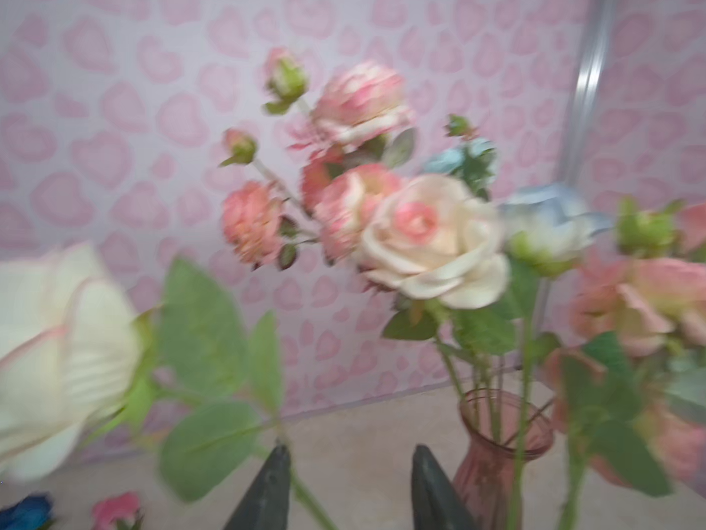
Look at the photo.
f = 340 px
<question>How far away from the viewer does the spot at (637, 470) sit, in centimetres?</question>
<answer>16.1 cm.</answer>
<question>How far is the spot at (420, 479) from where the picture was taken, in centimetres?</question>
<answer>8.4 cm.</answer>
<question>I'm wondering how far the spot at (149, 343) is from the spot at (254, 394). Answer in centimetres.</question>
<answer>5.1 cm.</answer>
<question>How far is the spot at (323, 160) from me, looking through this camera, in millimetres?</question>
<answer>267 mm.</answer>
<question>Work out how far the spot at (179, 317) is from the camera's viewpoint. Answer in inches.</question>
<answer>5.5 in.</answer>
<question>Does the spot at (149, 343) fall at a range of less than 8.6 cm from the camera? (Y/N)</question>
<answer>N.</answer>
